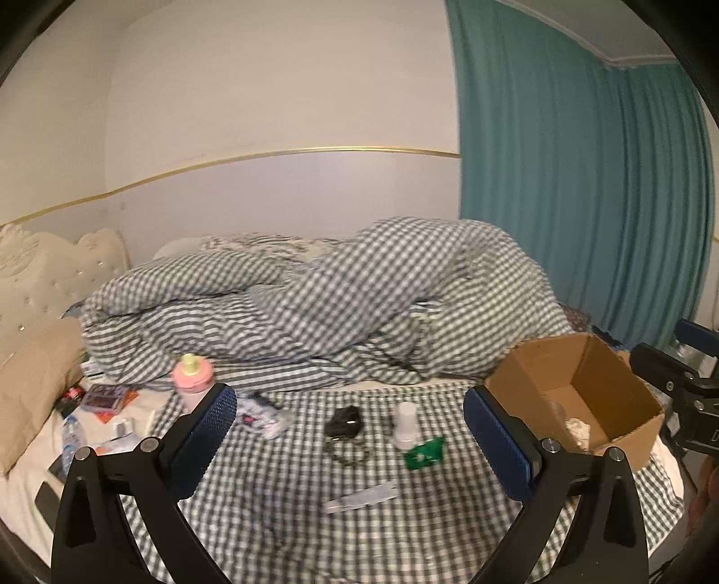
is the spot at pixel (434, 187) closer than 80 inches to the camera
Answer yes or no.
yes
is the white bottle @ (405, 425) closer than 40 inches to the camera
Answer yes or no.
yes
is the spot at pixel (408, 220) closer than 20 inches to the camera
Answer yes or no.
no
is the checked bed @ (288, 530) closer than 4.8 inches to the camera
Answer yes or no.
no
